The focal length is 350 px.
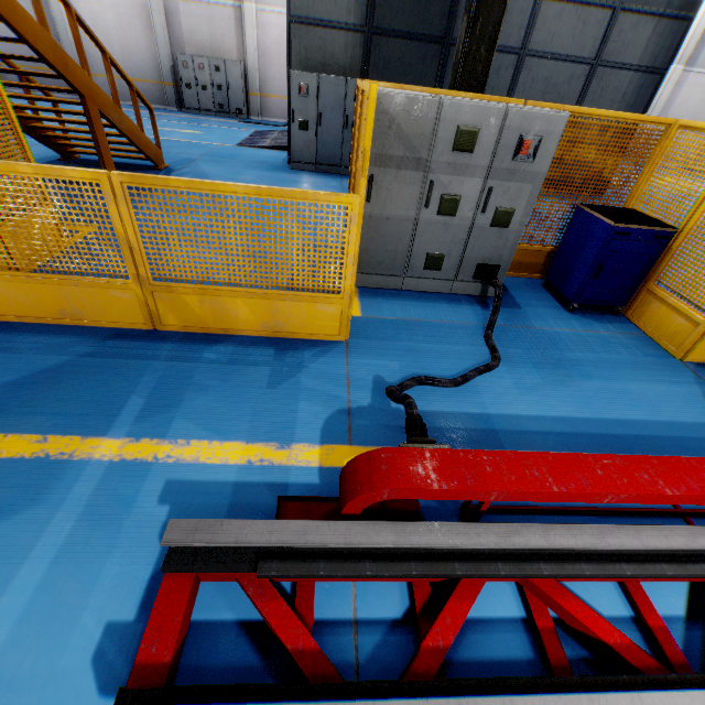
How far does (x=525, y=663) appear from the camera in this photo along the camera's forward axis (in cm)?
182

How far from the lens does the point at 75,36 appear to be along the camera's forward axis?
5668 millimetres

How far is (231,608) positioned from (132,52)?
22.6m

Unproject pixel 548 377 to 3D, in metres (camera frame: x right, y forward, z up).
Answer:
(2.06, 3.71, -0.26)

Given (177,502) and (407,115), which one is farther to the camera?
(407,115)

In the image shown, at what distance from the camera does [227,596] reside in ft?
6.31

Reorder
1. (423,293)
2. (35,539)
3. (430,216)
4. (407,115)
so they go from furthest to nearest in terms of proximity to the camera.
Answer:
(423,293), (430,216), (407,115), (35,539)

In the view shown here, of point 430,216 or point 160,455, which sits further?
point 430,216

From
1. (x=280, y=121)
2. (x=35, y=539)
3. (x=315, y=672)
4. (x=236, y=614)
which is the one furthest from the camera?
(x=280, y=121)

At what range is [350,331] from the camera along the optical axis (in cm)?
402

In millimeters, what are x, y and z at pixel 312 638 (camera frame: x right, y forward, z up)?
(-192, 1684, -1365)

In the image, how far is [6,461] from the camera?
240 centimetres

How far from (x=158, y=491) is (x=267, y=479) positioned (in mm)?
704

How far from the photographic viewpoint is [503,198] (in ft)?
13.7

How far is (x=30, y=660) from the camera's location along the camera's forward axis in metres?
1.65

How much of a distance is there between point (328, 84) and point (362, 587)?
34.5ft

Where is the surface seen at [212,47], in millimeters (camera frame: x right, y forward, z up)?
(-6375, 16000, 13825)

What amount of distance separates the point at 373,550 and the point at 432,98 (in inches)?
159

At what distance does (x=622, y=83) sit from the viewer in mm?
9516

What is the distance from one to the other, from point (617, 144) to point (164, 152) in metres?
10.8

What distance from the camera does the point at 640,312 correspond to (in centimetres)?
477

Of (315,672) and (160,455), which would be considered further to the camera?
(160,455)

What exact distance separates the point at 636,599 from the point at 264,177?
387 inches
